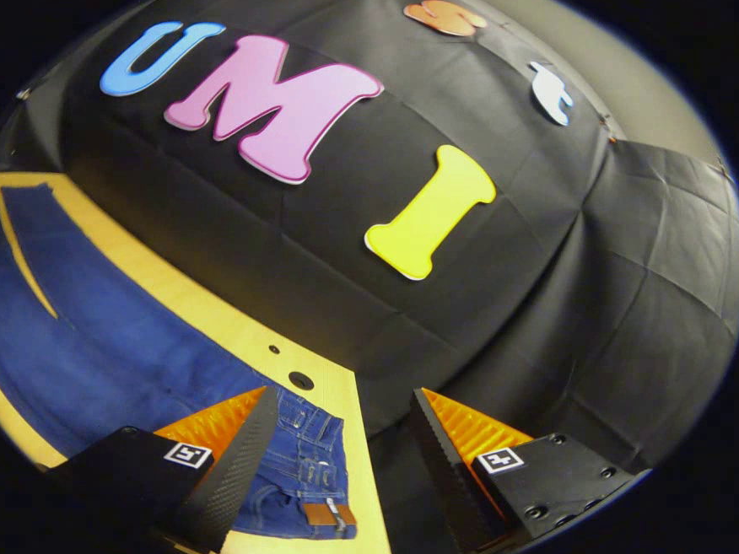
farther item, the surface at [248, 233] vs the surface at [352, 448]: surface at [248, 233]
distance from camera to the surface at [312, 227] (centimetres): 44.4
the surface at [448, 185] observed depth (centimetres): 45.9
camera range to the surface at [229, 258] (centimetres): 43.5
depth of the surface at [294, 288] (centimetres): 47.7
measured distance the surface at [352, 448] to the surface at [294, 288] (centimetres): 32.4
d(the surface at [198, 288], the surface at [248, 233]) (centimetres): 17.8
